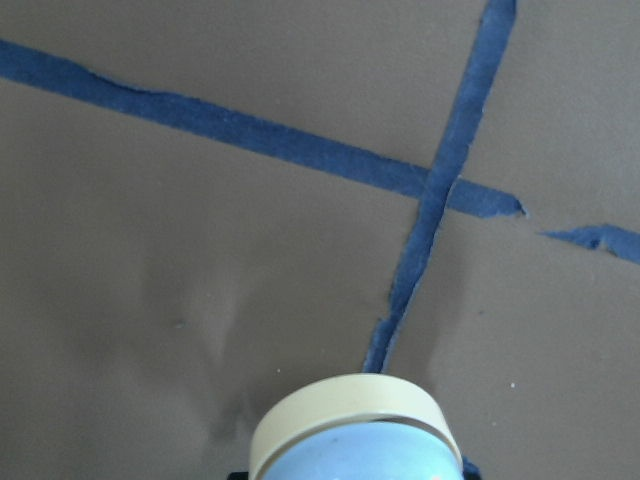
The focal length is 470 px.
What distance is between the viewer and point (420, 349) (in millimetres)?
162

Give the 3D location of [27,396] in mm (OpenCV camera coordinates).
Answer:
(-96, 51, 152)

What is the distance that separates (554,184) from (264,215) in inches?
3.71

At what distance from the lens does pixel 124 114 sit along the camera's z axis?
5.25 inches

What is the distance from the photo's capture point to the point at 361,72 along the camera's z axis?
0.14 meters

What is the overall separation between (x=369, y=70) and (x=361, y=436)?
0.333 feet

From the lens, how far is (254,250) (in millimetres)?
147

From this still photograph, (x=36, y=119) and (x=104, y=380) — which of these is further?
(x=104, y=380)

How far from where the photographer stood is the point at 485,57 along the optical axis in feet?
0.45

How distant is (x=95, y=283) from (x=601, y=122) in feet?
0.55

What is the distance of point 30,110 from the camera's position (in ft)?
0.43

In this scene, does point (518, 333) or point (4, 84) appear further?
point (518, 333)

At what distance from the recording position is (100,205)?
0.14 meters

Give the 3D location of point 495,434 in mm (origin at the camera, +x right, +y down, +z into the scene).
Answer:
(66, 72, 174)

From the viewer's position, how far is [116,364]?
0.501ft

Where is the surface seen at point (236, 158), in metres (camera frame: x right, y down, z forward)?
(-0.025, -0.025, 0.139)

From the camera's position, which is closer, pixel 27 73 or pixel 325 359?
pixel 27 73

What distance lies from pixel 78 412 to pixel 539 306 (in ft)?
0.53

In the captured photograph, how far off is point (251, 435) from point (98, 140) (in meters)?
0.11

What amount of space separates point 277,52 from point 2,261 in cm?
10.4

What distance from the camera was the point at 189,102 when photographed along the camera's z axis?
13.4 centimetres
